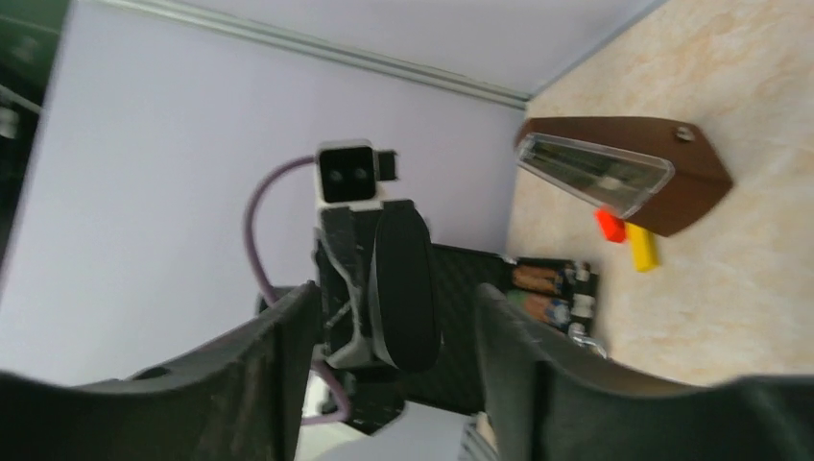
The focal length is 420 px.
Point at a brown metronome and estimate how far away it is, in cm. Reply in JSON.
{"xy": [636, 163], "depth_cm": 40.5}
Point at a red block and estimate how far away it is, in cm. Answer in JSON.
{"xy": [611, 234], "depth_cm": 52.6}
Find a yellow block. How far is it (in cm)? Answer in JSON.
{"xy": [639, 235], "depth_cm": 49.1}
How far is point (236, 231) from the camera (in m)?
0.823
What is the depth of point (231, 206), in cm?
82.4
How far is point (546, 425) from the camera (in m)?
0.073
